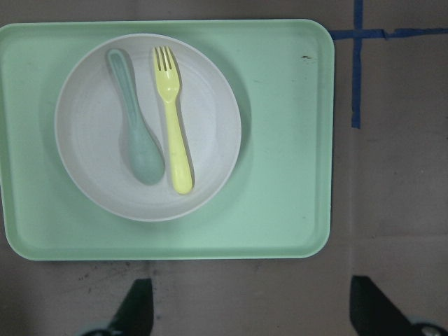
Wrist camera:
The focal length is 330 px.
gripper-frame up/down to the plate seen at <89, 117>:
9 cm up
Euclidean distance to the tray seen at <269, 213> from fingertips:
23 cm
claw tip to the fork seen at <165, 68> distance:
26 cm
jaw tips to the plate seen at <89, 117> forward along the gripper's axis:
21 cm
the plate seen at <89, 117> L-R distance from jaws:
17 cm to the left
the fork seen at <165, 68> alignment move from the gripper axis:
8 cm to the left, then 15 cm up
